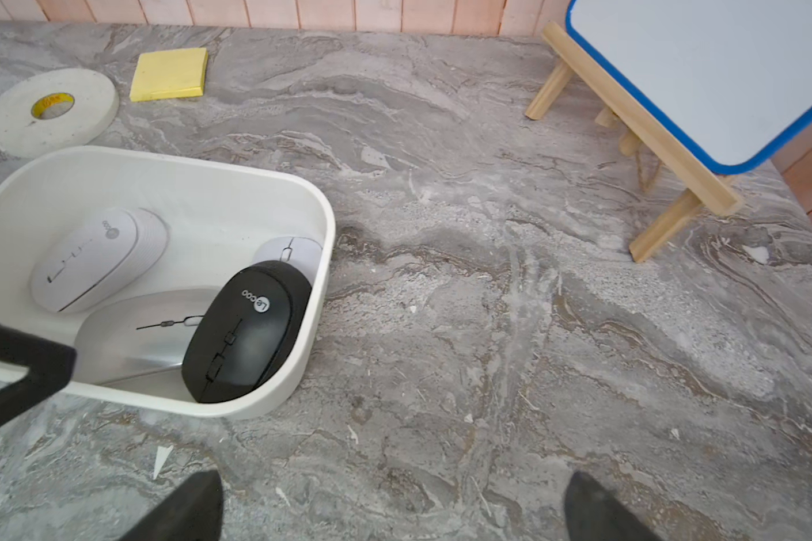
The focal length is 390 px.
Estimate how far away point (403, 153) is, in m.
0.400
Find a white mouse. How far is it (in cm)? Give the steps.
Location: (117, 243)
Opposite edges: (74, 231), (120, 289)
Span in the image = sqrt((120 - 74)^2 + (289 - 231)^2) = 74 px
Actual span: about 6.2 cm
Distance from the camera = focal length * actual span / span in the image = 390 * 6.2 / 74 = 32.7 cm
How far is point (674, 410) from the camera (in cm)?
27.8
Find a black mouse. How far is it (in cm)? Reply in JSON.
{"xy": [248, 330], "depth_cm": 24.2}
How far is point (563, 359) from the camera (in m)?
0.294
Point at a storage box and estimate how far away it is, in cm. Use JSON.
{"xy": [225, 208], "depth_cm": 32.4}
